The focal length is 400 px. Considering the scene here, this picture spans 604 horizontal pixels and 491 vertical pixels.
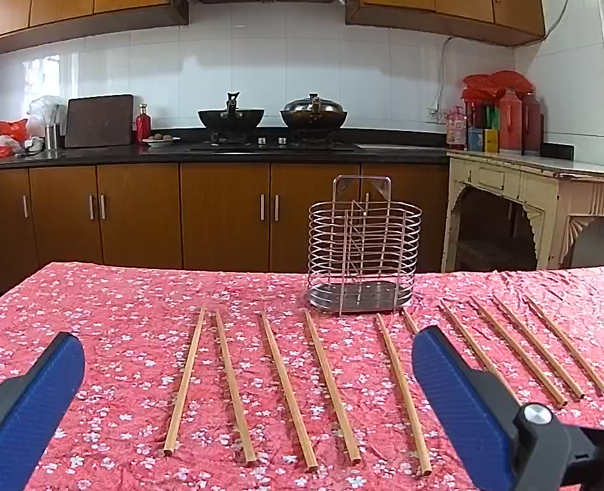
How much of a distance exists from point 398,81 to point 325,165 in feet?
2.819

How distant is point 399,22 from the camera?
5.913 feet

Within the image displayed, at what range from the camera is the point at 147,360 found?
0.362 m

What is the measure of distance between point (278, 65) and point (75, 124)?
1.167 m

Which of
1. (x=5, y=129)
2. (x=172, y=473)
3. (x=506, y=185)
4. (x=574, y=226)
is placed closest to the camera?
(x=172, y=473)

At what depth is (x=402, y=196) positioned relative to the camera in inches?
63.61

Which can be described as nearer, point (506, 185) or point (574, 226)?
point (574, 226)

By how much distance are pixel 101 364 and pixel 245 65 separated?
1.905 metres

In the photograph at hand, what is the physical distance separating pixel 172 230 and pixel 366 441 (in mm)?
1442

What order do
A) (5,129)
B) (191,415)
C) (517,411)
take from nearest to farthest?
(517,411) → (191,415) → (5,129)

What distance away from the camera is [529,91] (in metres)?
1.831

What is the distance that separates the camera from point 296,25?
1.882 meters

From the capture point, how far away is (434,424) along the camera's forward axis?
293 millimetres

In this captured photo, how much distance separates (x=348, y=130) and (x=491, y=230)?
90.8 cm

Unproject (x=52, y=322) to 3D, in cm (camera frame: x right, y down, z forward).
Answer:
(-29.4, 9.8, 40.2)

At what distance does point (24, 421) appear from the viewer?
6.8 centimetres

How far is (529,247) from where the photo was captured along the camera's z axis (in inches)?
53.52

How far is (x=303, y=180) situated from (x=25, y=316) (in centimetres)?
126.2

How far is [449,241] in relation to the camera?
1588 mm

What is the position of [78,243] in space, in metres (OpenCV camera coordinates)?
(-0.983, 0.003, 1.560)

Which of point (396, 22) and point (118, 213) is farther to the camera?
point (396, 22)

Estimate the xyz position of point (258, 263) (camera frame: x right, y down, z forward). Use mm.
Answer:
(-178, 75, 1651)
